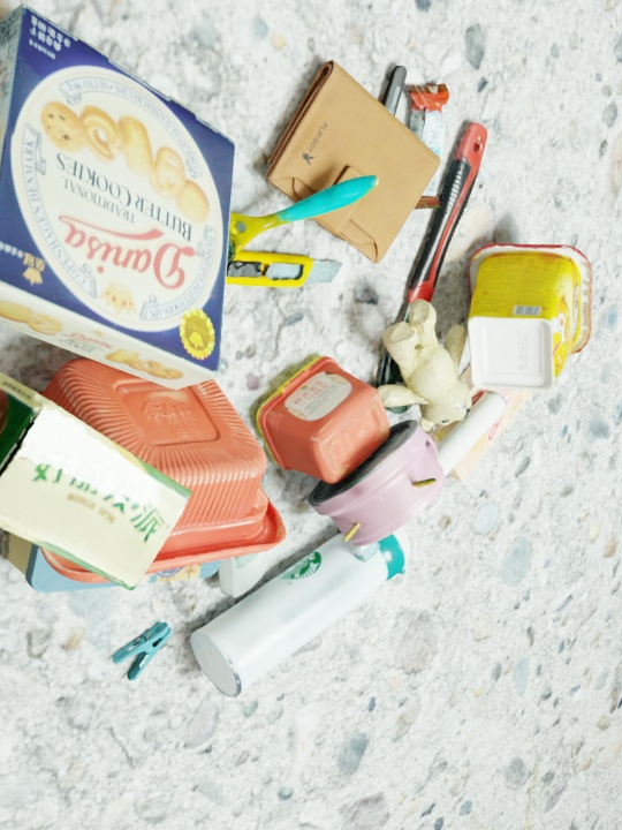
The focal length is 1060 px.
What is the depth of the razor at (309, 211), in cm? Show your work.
Opposite edges: (230, 250), (376, 177)
Real span across the line of sight ≈ 12.2 cm
Apparent span = √((376 - 230)² + (250 - 177)²) = 163 px
Distance = focal length · real span / apparent span = 1060 · 12.2 / 163 = 79.3 cm
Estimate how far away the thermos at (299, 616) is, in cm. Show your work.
Opposite edges: (203, 673), (404, 535)
Real span across the line of sight ≈ 22.2 cm
Apparent span = √((404 - 203)² + (673 - 535)²) = 244 px
Distance = focal length · real span / apparent span = 1060 · 22.2 / 244 = 96.4 cm
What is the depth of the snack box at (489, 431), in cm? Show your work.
Opposite edges: (522, 389), (454, 478)
Real span across the line of sight ≈ 11.4 cm
Apparent span = √((522 - 454)² + (478 - 389)²) = 112 px
Distance = focal length · real span / apparent span = 1060 · 11.4 / 112 = 107.9 cm
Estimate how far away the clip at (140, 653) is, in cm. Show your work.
Opposite edges: (116, 663), (164, 622)
Real span across the line of sight ≈ 5.3 cm
Apparent span = √((164 - 116)² + (663 - 622)²) = 63 px
Distance = focal length · real span / apparent span = 1060 · 5.3 / 63 = 89.2 cm
